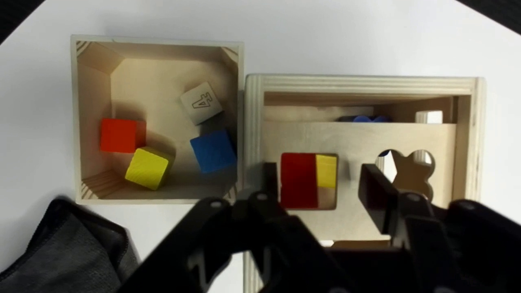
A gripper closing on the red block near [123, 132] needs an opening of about 4 cm.
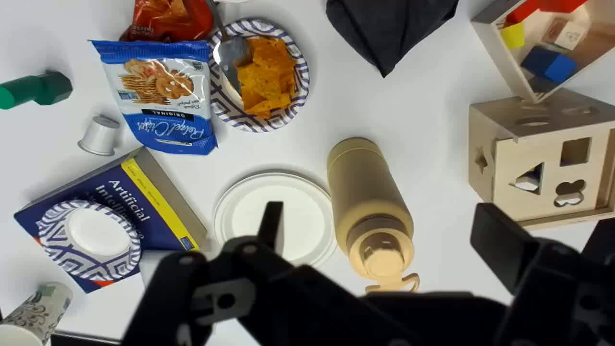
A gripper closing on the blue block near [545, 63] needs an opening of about 4 cm.
